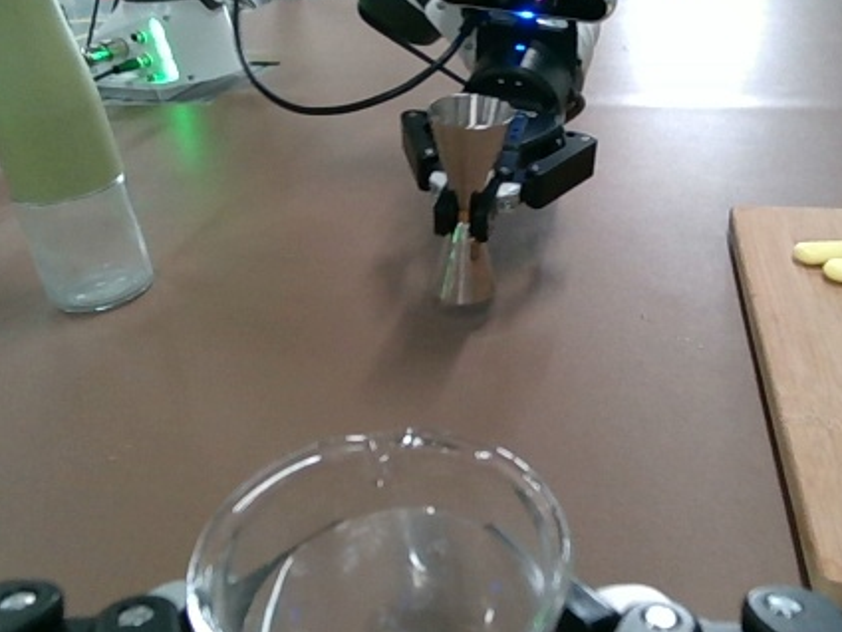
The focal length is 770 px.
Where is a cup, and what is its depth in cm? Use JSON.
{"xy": [380, 577], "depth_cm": 15.2}
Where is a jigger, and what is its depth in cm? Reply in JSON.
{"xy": [467, 120], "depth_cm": 40.6}
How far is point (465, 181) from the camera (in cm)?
40.7
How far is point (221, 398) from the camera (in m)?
0.431
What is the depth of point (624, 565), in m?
0.315
